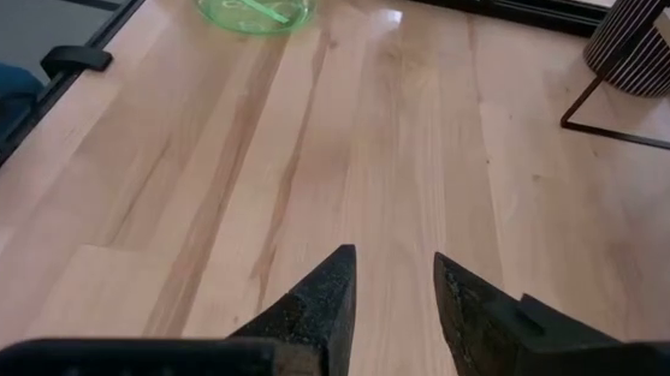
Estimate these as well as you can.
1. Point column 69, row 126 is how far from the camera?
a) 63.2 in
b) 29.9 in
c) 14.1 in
c
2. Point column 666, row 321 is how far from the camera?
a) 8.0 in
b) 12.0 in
b
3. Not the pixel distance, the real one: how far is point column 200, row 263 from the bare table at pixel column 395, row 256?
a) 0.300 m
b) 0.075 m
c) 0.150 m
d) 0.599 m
c
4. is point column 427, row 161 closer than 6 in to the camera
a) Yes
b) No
b
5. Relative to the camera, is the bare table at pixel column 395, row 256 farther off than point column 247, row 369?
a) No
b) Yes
b
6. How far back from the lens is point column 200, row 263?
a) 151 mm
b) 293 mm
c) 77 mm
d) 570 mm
b
